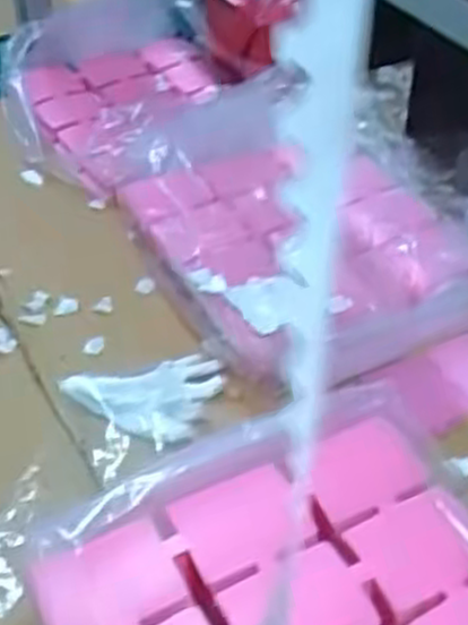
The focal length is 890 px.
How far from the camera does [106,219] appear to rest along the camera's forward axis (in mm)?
1135

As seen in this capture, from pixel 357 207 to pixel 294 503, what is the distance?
0.490 metres

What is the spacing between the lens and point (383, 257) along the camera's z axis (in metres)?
0.995

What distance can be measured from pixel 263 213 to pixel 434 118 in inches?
15.00

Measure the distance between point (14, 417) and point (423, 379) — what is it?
0.402 metres

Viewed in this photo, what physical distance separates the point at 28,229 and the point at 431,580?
0.715 m

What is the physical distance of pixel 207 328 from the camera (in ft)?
3.180

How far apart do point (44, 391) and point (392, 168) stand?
523 mm

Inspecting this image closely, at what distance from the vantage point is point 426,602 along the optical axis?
0.617 m

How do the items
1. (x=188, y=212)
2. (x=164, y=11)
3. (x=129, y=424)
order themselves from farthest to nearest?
1. (x=164, y=11)
2. (x=188, y=212)
3. (x=129, y=424)

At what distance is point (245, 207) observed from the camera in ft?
3.367

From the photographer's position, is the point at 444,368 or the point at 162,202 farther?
the point at 162,202

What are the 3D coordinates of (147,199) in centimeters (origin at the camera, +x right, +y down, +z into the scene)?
(-10.0, -13.1, 104.0)

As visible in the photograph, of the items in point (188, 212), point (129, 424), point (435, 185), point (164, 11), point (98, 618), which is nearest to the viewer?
point (98, 618)

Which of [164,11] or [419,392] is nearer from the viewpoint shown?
[419,392]

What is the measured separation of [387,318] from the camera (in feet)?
2.995

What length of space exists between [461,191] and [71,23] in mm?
661

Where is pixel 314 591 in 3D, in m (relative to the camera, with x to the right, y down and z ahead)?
(0.056, 0.191, 0.620)

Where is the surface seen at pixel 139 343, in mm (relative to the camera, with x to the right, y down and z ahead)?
(-98, 32, 943)

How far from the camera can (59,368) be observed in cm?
93.3

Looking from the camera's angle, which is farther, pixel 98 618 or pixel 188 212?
pixel 188 212

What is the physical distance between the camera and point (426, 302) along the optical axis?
92.1 centimetres

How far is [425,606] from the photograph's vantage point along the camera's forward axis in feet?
2.021
